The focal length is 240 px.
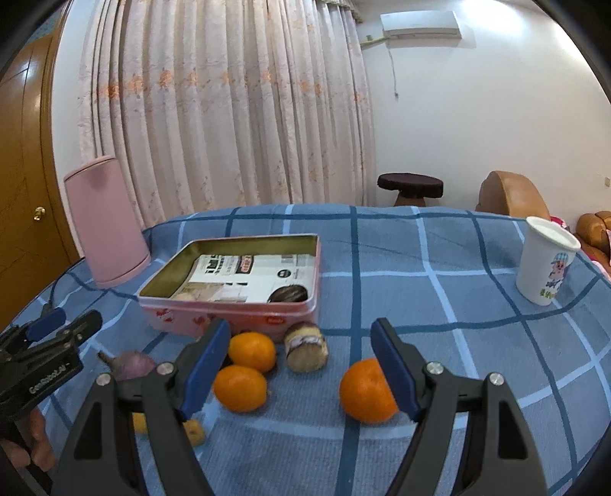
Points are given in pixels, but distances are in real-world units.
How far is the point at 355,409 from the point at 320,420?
1.23 inches

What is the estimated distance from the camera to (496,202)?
0.970 meters

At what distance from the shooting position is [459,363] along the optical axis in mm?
155

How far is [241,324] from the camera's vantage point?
0.204 meters

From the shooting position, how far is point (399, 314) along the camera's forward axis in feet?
0.744

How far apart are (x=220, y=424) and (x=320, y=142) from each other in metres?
1.856

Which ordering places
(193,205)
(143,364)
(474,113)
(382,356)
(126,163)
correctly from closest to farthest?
(382,356) → (143,364) → (126,163) → (193,205) → (474,113)

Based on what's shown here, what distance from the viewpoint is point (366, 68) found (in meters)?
1.790

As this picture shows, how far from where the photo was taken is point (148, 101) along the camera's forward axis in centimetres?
71.6

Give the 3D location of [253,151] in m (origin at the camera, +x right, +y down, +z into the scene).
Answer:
(-0.264, -0.647, 1.255)

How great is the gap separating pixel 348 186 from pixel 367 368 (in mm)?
2139

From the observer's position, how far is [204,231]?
39.7 cm

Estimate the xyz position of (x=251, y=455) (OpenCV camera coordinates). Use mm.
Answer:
(-32, 131, 115)

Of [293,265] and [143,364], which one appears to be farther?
[293,265]

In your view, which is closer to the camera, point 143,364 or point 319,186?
point 143,364

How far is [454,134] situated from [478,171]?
42.7cm

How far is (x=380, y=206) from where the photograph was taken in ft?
8.274

